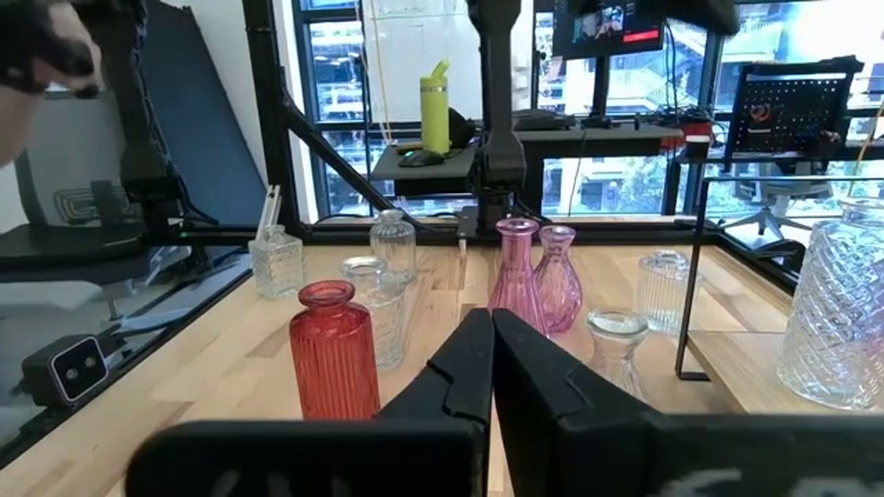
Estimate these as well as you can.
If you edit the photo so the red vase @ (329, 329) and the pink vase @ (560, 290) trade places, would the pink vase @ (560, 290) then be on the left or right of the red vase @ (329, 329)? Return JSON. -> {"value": "left"}
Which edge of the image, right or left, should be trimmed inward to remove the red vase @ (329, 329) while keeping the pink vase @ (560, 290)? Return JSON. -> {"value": "left"}
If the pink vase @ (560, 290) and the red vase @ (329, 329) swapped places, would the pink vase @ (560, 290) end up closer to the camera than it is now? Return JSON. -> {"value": "yes"}
